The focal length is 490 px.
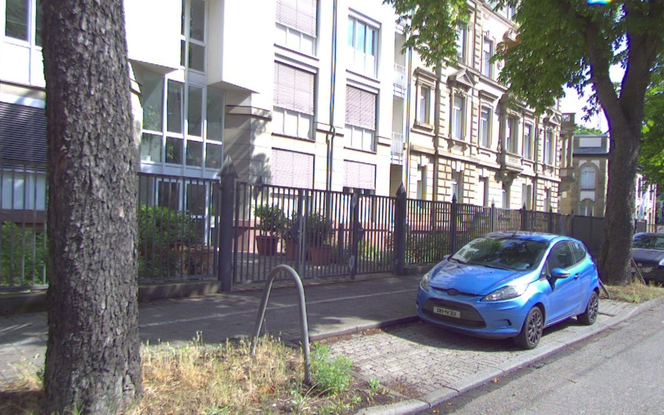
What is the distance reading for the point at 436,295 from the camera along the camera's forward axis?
6.77 meters

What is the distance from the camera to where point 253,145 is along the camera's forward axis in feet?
54.4

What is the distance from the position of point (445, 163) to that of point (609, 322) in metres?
17.2

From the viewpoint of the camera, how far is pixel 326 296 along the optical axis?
28.7 feet

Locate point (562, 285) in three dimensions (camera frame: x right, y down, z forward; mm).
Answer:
(3252, 1061, 7101)

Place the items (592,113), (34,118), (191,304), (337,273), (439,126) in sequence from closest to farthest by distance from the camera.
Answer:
(191,304) < (337,273) < (592,113) < (34,118) < (439,126)

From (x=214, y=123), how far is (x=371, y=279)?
951 cm

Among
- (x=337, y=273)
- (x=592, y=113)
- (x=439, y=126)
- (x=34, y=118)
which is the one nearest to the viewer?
(x=337, y=273)

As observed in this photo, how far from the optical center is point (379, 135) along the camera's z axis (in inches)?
852

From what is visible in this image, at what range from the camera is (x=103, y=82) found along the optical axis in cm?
315

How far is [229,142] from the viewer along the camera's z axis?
16.4 meters

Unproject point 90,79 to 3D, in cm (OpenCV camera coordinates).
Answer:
(-154, -78, 308)

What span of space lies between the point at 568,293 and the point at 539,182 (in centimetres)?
2860

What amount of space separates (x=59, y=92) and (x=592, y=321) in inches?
330

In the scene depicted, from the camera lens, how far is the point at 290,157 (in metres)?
17.8

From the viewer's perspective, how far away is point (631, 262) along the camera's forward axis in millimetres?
11652

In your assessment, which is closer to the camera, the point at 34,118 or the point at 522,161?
the point at 34,118

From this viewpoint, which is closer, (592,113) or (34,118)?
(592,113)

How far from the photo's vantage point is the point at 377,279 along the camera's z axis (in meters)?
11.5

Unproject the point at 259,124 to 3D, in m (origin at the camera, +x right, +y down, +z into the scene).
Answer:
(-2.48, -2.72, 16.79)

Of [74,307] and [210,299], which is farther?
[210,299]

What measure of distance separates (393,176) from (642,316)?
1453cm

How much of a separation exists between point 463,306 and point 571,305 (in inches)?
81.2
